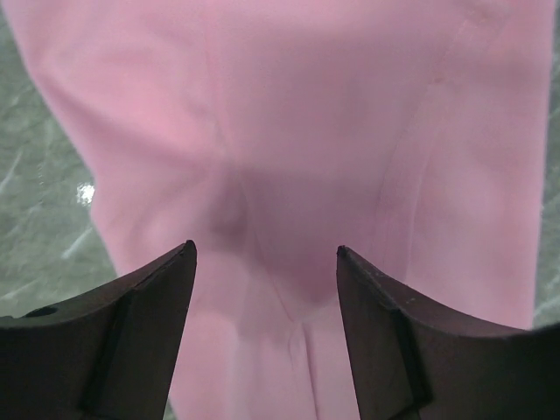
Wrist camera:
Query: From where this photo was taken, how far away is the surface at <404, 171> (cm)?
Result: 17.6 centimetres.
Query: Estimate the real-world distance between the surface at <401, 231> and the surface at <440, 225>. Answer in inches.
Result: 0.9 inches.
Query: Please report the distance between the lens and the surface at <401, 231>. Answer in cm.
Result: 18.8 centimetres.
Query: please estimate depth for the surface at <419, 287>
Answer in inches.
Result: 7.9 inches.
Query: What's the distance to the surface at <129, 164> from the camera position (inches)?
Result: 6.6 inches.
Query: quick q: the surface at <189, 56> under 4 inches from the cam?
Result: No.
